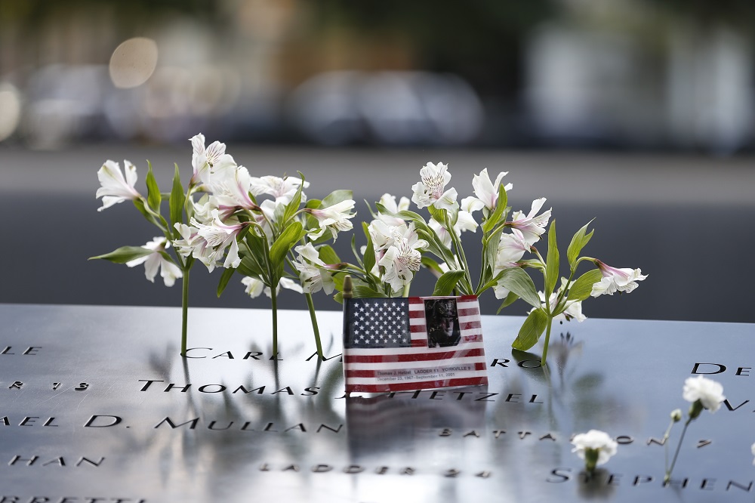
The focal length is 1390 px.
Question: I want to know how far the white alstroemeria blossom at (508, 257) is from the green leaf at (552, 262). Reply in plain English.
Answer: A straight line from the white alstroemeria blossom at (508, 257) to the green leaf at (552, 262) would be 0.05 meters long.

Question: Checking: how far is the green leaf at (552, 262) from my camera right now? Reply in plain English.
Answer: Seen from the camera, the green leaf at (552, 262) lies at a depth of 1.46 meters.

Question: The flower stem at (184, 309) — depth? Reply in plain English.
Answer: From the lens, the flower stem at (184, 309) is about 1.55 meters away.

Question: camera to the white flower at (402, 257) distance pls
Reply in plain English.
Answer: The distance between the camera and the white flower at (402, 257) comes out to 1.39 meters.

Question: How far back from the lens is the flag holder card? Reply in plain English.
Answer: From the lens, the flag holder card is about 1.40 meters away.

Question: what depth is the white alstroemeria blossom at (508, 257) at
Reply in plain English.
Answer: The white alstroemeria blossom at (508, 257) sits 1.48 meters from the camera.

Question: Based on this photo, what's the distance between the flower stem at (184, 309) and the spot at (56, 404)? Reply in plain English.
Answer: The distance of the flower stem at (184, 309) from the spot at (56, 404) is about 0.21 meters.

